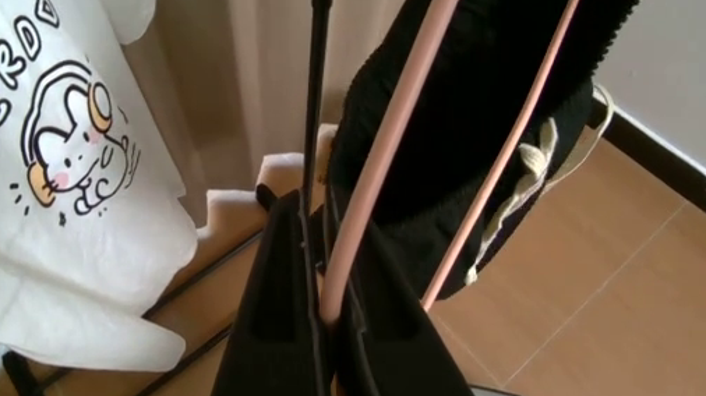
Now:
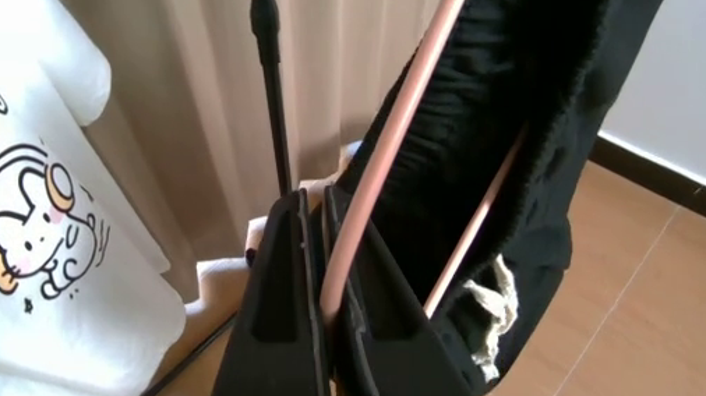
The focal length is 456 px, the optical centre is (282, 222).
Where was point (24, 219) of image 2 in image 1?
[66, 136]
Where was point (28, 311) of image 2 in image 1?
[62, 224]
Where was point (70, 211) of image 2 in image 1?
[107, 132]
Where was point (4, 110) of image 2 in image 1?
[56, 24]
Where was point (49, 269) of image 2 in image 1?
[83, 187]
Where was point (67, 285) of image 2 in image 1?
[98, 203]
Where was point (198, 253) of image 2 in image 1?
[210, 179]
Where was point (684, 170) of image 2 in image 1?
[701, 167]
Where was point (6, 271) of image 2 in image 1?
[46, 184]
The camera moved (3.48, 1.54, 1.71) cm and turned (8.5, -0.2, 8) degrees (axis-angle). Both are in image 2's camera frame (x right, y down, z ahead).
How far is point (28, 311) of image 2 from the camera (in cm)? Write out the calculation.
Same point in image 1: (62, 224)
Lens distortion: small
Without the rotation = (62, 224) rotated by (-8.5, 0.2, -8) degrees = (68, 323)
Shift in x = 68 - 28 = 40 px
Pixels from centre = 68 - 282 = -214 px
Depth = (focal length * move right - pixels from centre * move ahead) / shift = (456 * 3.48 - (-214) * 1.71) / 40 = (1586.88 - (-365.94)) / 40 = 1952.82 / 40 = 48.8 cm
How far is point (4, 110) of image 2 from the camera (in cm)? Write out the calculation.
Same point in image 1: (56, 24)
Lens distortion: small
Without the rotation = (56, 24) rotated by (-8.5, 0.2, -8) degrees = (49, 131)
Shift in x = 49 - 4 = 45 px
Pixels from centre = 49 - 282 = -233 px
Depth = (focal length * move right - pixels from centre * move ahead) / shift = (456 * 3.48 - (-233) * 1.71) / 45 = (1586.88 - (-398.43)) / 45 = 1985.31 / 45 = 44.1 cm
